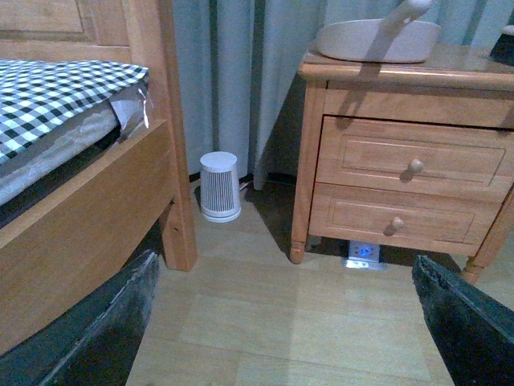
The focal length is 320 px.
Question: To bring the small white ribbed canister to the black-and-white checked cloth at (x=42, y=92), should the robot move it toward the left or the right side of the image?
Answer: Left.

Question: With respect to the picture, does the black-and-white checked cloth at (x=42, y=92) head down or up to reach the small white ribbed canister?
Answer: Down.

Question: With the gripper fingers opening to 0.3 m, is the small white ribbed canister too wide to fit between them? Return a boolean.
Answer: False

Question: With respect to the small white ribbed canister, where is the black-and-white checked cloth at (x=42, y=92) in depth from the camera: closer or farther?
Answer: Closer.

